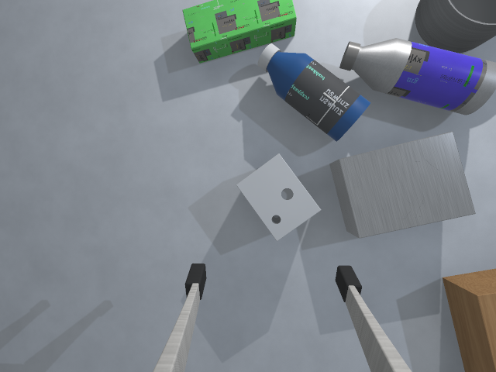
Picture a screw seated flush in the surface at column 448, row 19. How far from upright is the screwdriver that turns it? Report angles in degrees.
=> 89
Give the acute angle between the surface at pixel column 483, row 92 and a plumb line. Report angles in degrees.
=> 58
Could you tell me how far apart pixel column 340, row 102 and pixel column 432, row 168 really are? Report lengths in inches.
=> 4.7
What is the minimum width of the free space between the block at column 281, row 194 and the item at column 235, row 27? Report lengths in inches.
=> 6.2
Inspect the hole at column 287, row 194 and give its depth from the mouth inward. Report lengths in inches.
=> 0.2
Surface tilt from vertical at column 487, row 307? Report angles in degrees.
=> 90
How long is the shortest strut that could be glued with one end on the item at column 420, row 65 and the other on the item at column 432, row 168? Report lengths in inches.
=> 1.3
